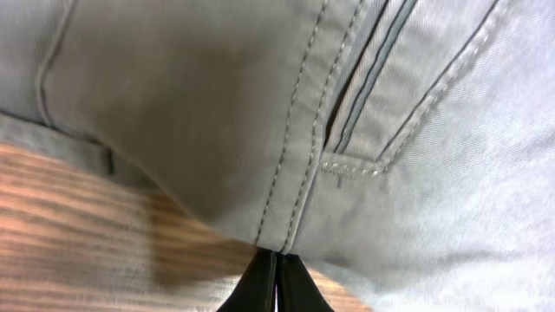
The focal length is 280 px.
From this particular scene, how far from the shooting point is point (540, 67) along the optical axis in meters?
0.105

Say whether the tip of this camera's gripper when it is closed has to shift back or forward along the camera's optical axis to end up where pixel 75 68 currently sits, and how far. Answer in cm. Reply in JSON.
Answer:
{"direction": "back", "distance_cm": 1.8}

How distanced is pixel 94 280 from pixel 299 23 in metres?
0.104

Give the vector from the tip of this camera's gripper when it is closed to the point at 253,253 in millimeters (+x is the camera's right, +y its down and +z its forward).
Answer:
(-8, 0, 2)

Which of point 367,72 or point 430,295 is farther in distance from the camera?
point 430,295

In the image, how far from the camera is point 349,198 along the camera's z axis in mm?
99

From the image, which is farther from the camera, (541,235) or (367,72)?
(541,235)

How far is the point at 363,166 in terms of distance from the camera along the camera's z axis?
3.90 inches

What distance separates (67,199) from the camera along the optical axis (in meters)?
0.084

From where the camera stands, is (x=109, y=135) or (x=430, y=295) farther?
(x=430, y=295)

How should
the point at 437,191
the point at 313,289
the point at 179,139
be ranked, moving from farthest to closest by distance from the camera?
the point at 437,191
the point at 179,139
the point at 313,289

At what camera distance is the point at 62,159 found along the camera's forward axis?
0.081 metres

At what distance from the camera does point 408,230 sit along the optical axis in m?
0.106

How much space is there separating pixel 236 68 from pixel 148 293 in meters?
0.079

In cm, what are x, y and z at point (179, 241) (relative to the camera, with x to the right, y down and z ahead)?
(-3.3, 2.8, 9.2)

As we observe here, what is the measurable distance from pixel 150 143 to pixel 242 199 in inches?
1.30

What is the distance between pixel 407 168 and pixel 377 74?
3.5 centimetres

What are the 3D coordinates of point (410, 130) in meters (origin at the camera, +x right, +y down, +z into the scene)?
(0.047, -0.009, 0.100)

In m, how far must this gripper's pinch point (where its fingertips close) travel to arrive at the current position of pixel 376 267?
0.040

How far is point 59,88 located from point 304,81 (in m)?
0.070

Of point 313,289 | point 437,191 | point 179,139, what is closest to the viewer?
point 313,289

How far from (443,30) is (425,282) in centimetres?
9.6

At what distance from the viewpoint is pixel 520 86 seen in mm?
105

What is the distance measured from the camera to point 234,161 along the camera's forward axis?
0.294ft

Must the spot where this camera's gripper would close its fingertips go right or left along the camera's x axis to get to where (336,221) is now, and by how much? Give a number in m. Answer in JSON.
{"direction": "right", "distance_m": 0.021}

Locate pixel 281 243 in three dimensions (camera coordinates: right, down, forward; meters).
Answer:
(0.001, 0.030, 0.096)

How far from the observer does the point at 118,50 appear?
7.9 centimetres
